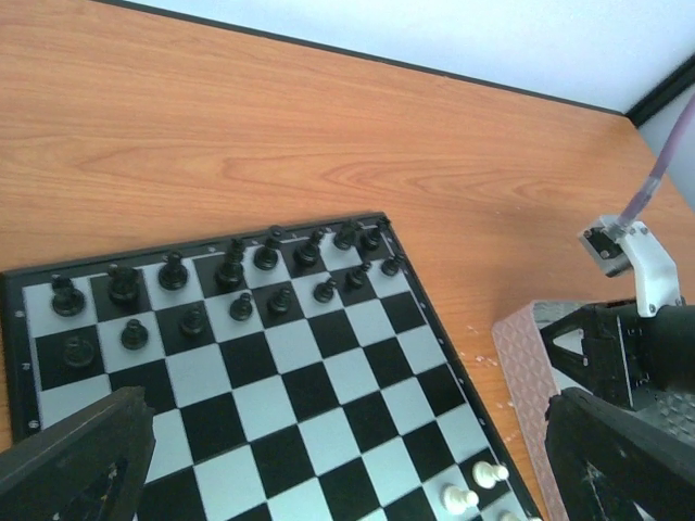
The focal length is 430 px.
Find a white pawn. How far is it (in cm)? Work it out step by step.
Location: (485, 474)
Endpoints: (472, 474), (508, 474)
Span in the image = 508 - 472 = 36 px
Real span: about 2.3 cm
Depth = focal length * real span / span in the image = 430 * 2.3 / 36 = 27.5 cm
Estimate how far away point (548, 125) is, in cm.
60.8
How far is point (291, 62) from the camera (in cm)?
46.6
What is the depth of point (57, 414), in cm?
22.0
